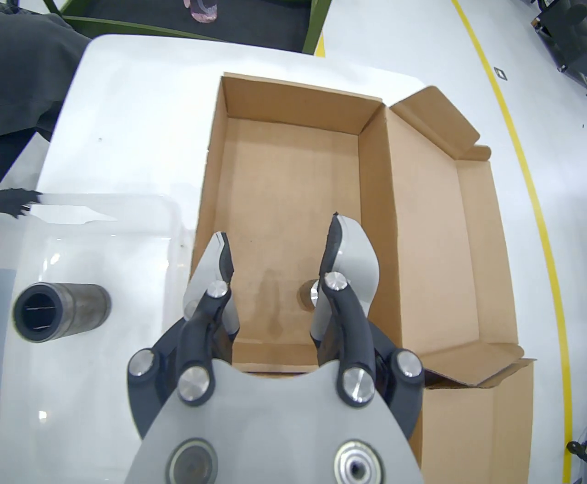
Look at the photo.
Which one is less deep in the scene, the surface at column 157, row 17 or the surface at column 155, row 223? the surface at column 155, row 223
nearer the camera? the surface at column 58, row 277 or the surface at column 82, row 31 the surface at column 58, row 277
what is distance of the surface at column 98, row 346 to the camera 0.234 meters
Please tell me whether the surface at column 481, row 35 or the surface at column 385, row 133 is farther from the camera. the surface at column 481, row 35
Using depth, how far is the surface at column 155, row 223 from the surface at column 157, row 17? 0.717 meters
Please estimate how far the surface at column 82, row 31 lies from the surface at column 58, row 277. 0.659 meters
